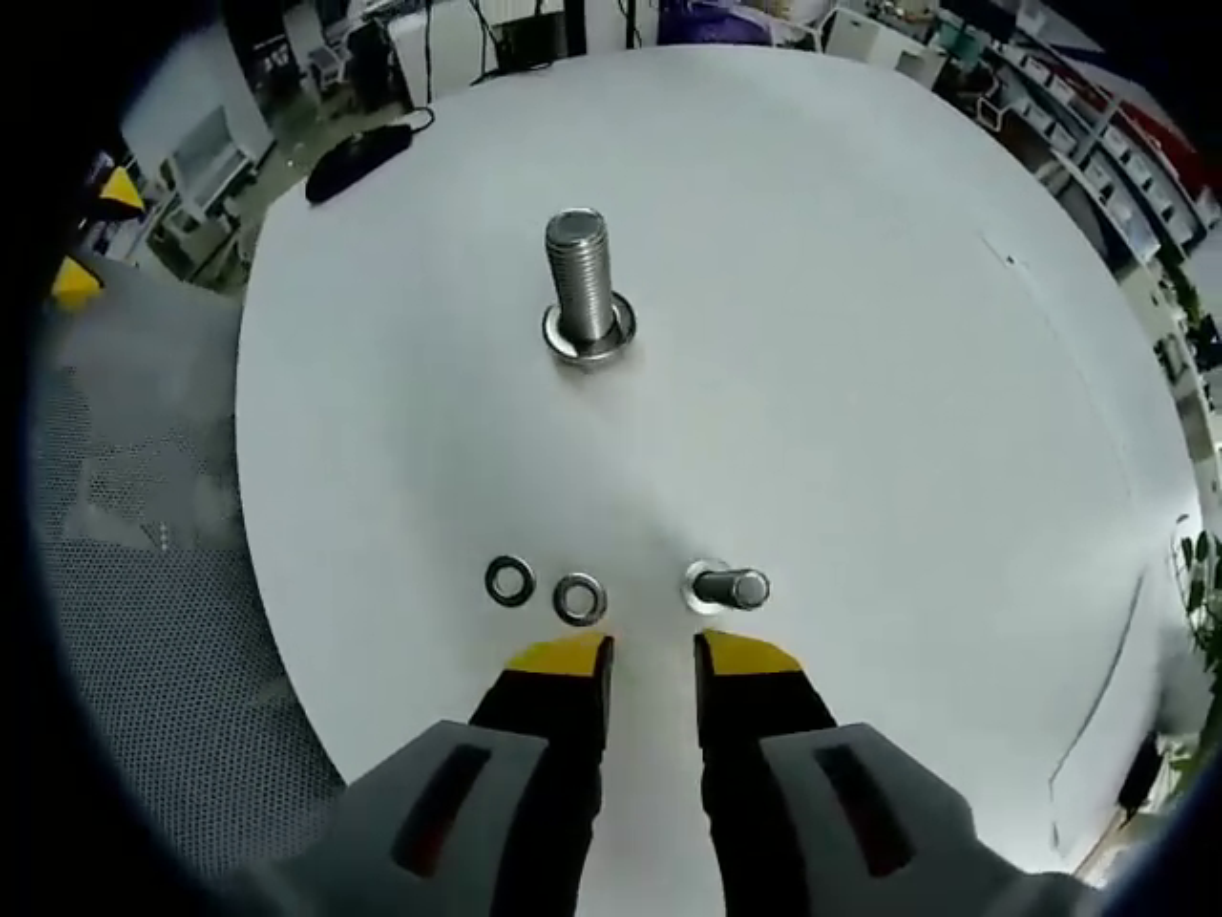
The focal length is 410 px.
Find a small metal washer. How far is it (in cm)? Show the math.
Pixel: (579, 581)
Endpoints: (554, 599), (606, 599)
Apparent size = 606 - 554 = 52 px
Physical size: about 1.9 cm
Depth = focal length * physical size / apparent size = 410 * 1.9 / 52 = 15.0 cm
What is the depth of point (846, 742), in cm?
5.2
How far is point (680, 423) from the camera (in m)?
0.159
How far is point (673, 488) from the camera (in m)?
0.151
